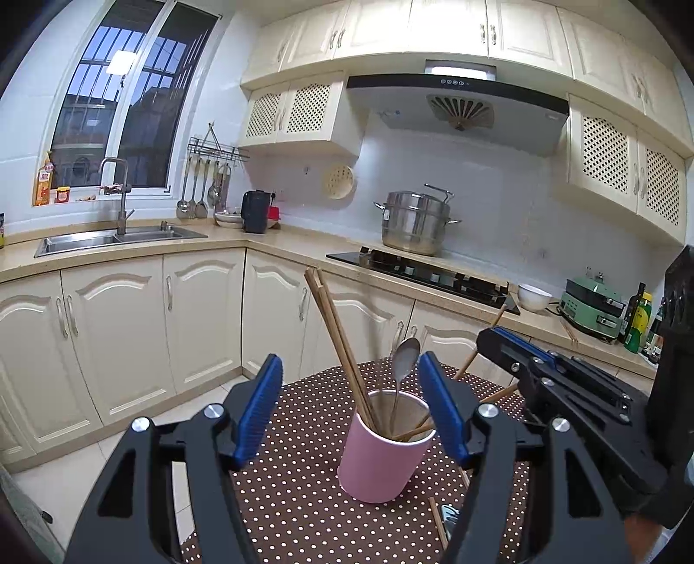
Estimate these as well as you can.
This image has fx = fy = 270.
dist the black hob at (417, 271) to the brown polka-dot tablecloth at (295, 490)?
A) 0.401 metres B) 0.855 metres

B

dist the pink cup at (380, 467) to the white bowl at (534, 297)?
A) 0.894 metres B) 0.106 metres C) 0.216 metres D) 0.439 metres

A

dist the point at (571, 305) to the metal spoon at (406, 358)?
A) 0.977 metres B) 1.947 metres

A

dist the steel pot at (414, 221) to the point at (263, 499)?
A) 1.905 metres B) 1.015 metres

B

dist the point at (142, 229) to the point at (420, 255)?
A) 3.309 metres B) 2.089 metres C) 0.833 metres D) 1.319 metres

D

